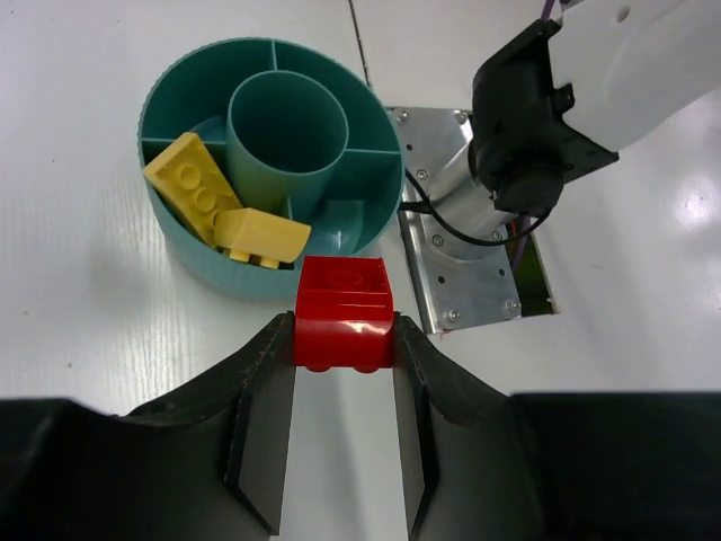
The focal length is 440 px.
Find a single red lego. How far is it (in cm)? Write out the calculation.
Pixel: (344, 309)
Endpoints: (296, 313), (394, 316)
Apparent size = √((394 − 296)² + (316 − 313)²) = 98 px
True size ≈ 3.2 cm
Depth = focal length × true size ÷ apparent size = 440 × 3.2 ÷ 98 = 14.4 cm
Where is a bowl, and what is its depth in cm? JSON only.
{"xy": [214, 271], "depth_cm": 23.5}
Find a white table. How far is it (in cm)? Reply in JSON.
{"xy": [78, 326], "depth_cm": 27.2}
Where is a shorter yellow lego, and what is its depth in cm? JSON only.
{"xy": [261, 237], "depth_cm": 20.5}
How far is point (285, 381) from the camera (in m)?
0.12
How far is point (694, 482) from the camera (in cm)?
3.0
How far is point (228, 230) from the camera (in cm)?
21.6
